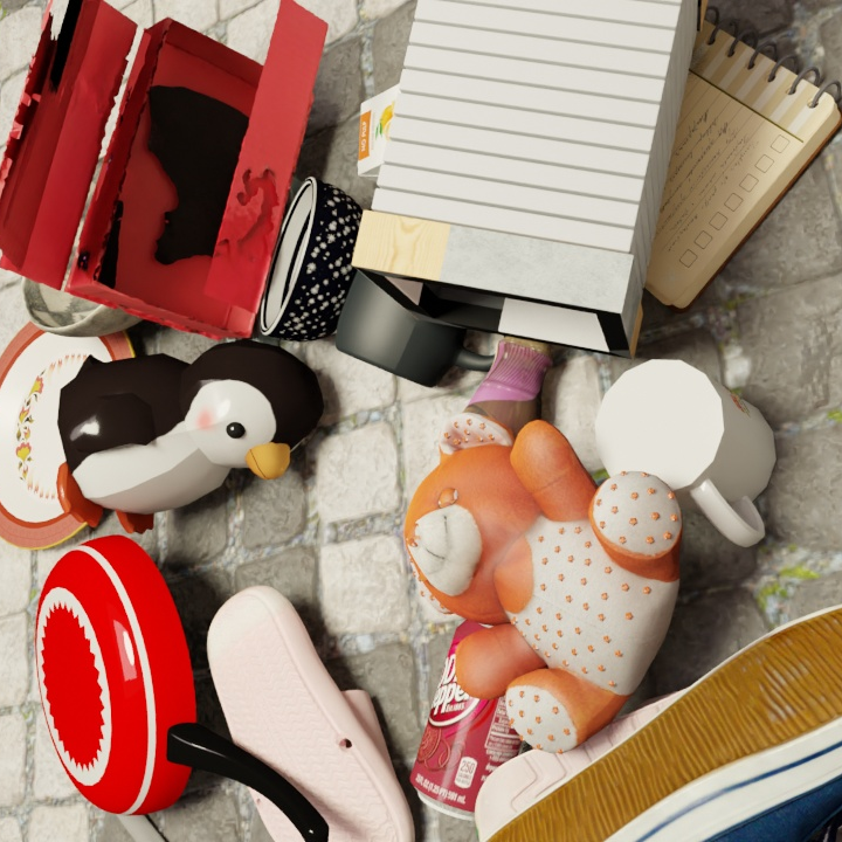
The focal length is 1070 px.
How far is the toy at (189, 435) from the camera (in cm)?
80.4
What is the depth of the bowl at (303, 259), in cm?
79.7
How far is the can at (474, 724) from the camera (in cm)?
66.3
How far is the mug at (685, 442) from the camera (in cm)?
60.7
